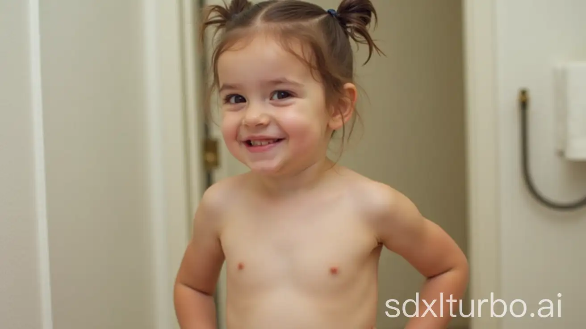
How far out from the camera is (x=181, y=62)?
1224 mm

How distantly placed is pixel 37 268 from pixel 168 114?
501mm

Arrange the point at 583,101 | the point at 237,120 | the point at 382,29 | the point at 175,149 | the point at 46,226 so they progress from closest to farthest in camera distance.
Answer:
the point at 237,120 → the point at 46,226 → the point at 583,101 → the point at 175,149 → the point at 382,29

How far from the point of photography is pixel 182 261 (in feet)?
2.72

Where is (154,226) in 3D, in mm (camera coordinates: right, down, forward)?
(-318, 143, 1231)

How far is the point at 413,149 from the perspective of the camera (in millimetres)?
1587

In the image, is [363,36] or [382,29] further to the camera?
[382,29]

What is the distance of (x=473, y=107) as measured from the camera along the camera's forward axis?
110 cm

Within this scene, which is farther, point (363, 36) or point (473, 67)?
point (473, 67)

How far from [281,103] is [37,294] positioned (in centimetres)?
48

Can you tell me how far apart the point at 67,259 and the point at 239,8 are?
49 cm

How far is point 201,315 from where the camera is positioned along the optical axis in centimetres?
80

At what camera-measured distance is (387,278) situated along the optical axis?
1604 mm

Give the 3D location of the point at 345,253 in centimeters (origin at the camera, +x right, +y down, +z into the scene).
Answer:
(7, 12, 70)

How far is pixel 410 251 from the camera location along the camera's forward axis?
75 cm

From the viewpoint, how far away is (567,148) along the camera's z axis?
1.02 meters

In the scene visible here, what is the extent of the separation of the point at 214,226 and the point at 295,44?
0.95 feet

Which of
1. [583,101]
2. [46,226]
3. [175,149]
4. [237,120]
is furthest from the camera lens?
[175,149]

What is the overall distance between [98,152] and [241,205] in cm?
37

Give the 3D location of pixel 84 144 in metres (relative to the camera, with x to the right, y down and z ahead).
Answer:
(-0.37, -0.04, 0.94)

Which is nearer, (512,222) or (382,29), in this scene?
(512,222)

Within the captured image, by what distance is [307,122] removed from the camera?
657mm

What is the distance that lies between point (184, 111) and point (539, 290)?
85 cm
